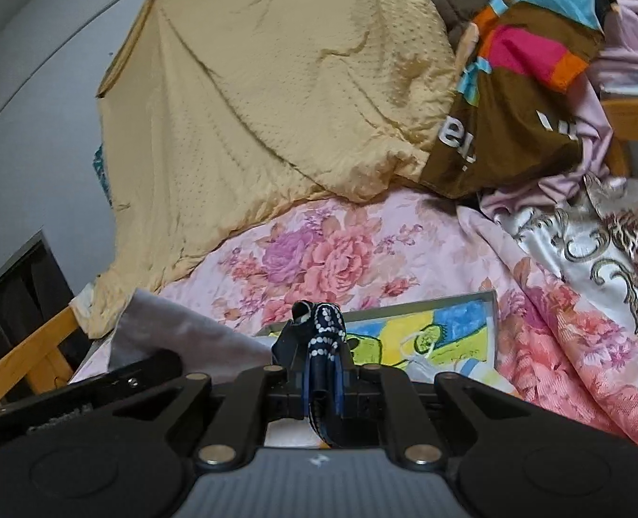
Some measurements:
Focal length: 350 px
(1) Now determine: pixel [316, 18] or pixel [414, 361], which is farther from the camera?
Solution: Pixel [316, 18] is farther.
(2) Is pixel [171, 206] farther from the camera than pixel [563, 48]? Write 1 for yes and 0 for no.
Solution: 1
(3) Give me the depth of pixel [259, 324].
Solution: I'd say 604 mm.
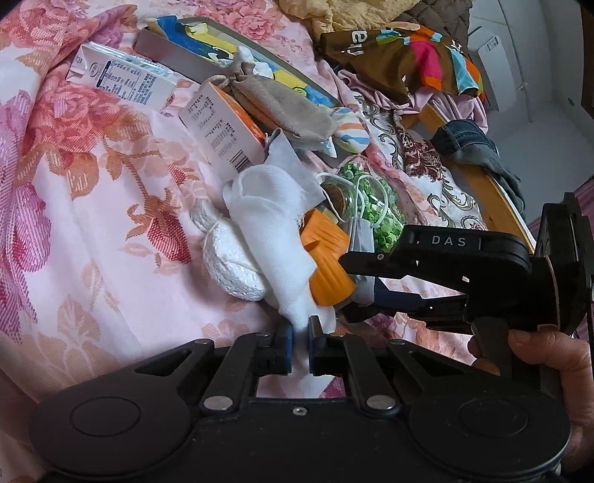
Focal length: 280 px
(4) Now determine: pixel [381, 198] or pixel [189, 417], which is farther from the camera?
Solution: Pixel [381, 198] is farther.
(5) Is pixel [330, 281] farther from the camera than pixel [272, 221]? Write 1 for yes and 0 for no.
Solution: 1
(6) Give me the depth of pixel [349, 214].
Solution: I'd say 279 mm.
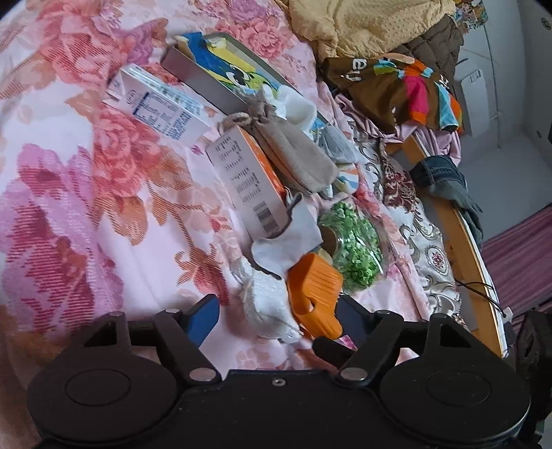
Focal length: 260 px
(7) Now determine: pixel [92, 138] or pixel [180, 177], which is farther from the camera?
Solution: Pixel [180, 177] is farther.
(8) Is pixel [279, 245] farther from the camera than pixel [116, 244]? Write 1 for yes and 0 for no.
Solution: 1
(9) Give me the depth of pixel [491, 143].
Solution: I'd say 2097 mm.
